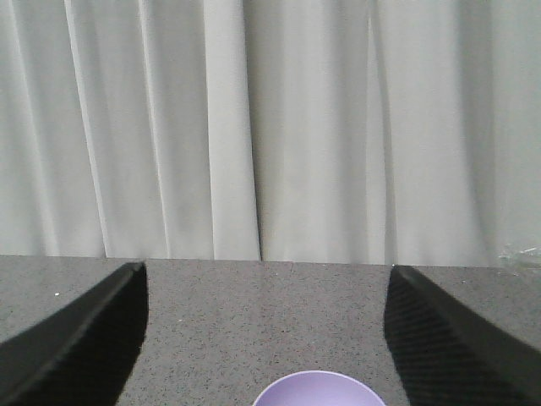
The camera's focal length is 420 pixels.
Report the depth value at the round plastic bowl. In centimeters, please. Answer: About 44.7 cm.
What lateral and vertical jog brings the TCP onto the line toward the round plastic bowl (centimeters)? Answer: Right by 4.2 cm / down by 28.6 cm.
